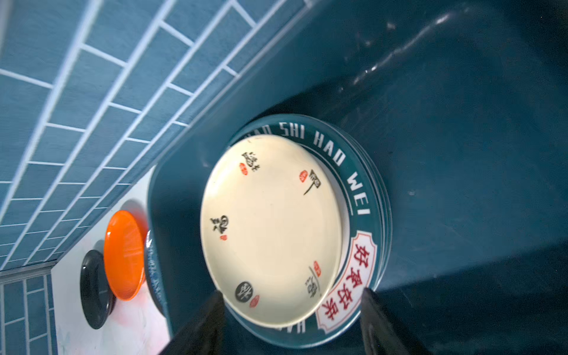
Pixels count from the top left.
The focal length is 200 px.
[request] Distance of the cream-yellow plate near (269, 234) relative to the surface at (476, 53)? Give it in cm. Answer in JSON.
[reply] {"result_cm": 20}
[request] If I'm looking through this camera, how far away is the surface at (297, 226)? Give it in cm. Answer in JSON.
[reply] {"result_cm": 17}
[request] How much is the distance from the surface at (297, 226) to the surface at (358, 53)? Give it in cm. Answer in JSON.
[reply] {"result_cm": 14}
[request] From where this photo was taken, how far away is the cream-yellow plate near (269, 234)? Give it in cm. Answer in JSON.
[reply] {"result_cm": 18}
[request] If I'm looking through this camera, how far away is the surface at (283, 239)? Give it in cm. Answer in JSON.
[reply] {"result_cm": 18}
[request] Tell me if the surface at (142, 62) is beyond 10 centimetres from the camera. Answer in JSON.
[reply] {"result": true}
